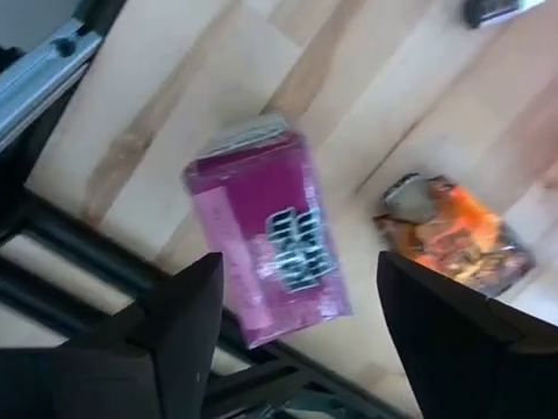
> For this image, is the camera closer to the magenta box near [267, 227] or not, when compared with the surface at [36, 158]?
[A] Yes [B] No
A
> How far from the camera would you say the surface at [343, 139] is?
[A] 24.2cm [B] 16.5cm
A
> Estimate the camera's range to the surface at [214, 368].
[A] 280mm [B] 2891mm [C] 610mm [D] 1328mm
A
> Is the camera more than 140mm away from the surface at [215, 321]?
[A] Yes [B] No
B
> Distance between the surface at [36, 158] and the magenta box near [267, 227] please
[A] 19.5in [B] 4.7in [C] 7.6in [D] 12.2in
C
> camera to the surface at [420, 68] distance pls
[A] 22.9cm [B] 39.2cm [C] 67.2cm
A
